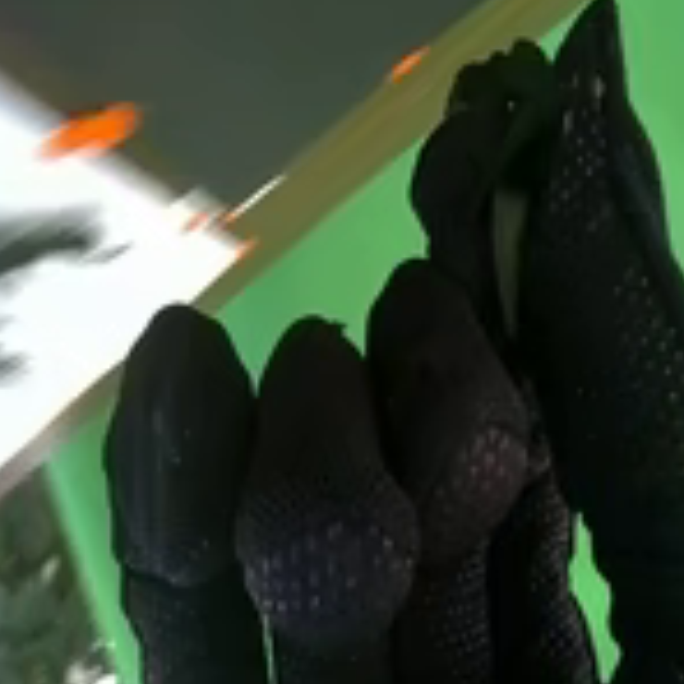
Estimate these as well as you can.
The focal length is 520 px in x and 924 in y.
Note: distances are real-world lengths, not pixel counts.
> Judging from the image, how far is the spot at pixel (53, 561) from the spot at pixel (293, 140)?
9.6 feet
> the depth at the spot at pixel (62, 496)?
4.5 feet
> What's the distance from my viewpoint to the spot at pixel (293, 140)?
1.0 feet
